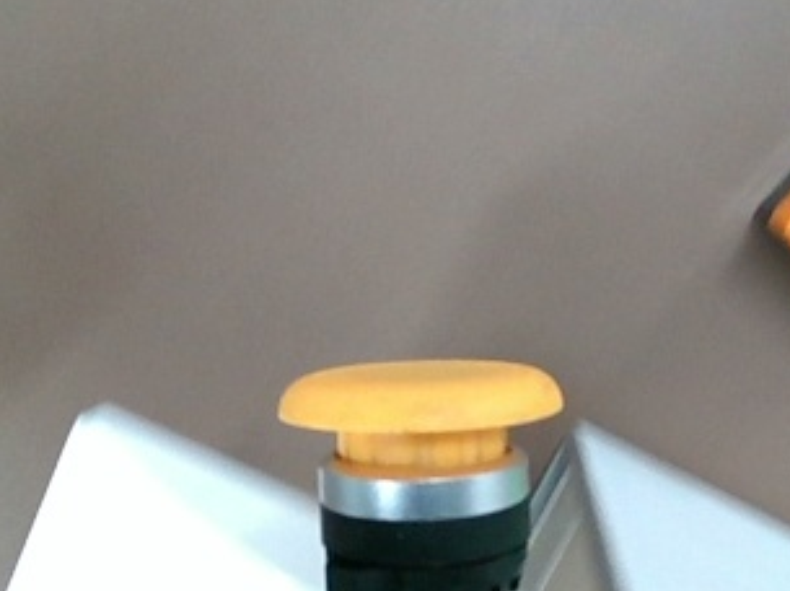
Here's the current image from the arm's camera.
The physical length of the yellow button comes to roughly 4 centimetres.
From where the picture was taken, the yellow button is about 13 centimetres away.
